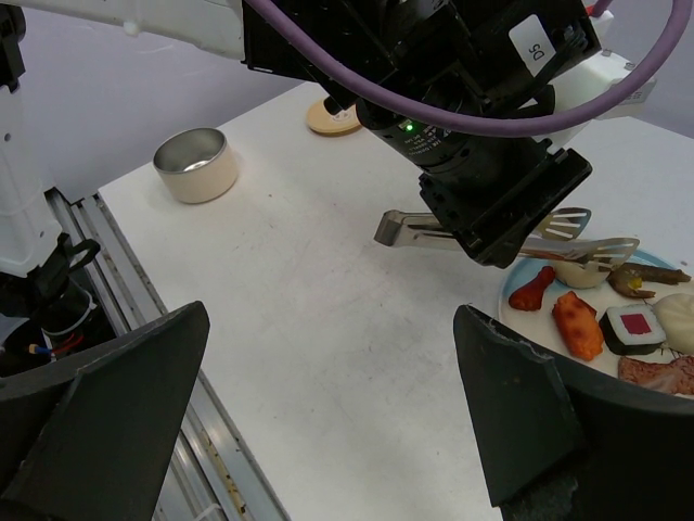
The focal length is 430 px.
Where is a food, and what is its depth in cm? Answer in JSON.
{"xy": [575, 315], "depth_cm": 41.2}
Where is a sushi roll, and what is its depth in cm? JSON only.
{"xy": [632, 331], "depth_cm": 38.8}
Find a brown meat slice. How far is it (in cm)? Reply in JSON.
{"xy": [673, 377], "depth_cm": 37.2}
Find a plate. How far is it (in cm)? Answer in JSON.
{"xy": [536, 326], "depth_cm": 44.0}
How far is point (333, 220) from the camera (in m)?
0.588
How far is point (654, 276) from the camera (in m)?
0.440
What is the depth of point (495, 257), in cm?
33.4
